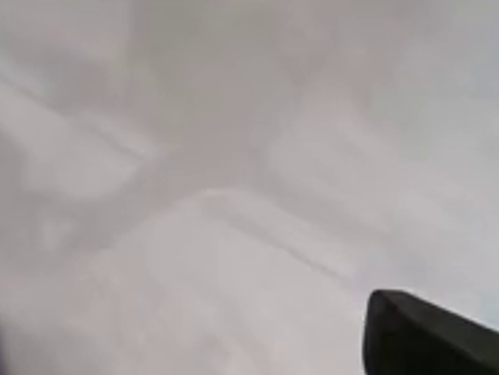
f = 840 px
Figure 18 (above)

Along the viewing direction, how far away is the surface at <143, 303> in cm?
33.0cm
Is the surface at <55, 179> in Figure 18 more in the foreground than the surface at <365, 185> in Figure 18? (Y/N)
N
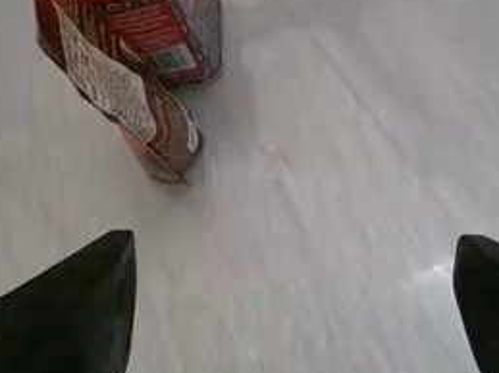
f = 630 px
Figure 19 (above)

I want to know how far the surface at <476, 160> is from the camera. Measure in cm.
27.4cm
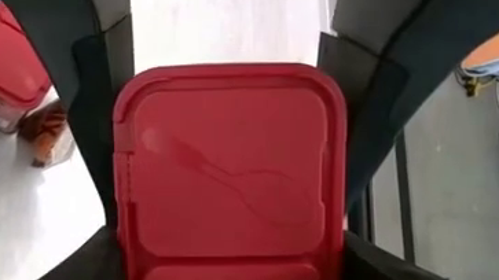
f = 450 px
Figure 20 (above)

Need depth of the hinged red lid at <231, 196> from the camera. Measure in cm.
8.9cm
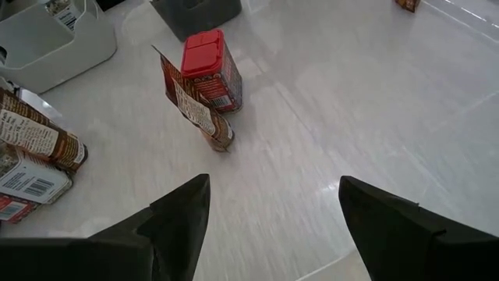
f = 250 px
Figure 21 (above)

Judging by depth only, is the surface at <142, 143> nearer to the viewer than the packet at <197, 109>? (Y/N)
N
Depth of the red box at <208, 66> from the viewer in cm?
26.4cm
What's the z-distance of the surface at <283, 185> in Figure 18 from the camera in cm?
33.7cm
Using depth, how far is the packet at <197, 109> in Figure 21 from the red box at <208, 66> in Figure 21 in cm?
4.7cm
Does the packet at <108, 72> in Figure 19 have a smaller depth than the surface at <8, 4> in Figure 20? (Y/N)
N
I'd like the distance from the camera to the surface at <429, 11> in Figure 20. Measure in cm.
8.2cm
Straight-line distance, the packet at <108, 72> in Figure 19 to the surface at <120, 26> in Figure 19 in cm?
3.4cm
